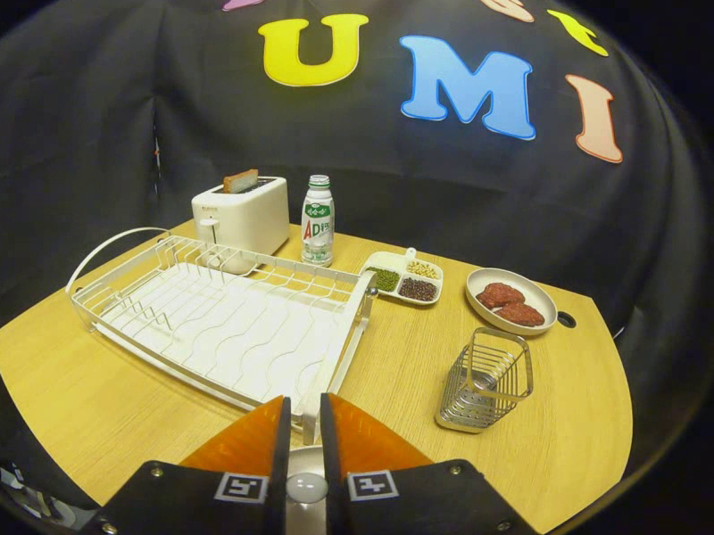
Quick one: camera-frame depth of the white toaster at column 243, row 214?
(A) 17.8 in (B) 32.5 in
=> A
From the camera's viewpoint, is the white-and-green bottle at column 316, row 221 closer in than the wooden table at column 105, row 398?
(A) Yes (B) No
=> B
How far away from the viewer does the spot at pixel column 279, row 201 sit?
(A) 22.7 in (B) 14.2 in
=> A
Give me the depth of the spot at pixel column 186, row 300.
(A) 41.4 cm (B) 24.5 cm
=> A
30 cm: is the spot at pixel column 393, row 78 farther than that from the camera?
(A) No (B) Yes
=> B
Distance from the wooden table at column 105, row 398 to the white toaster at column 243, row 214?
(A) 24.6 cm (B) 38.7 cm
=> B
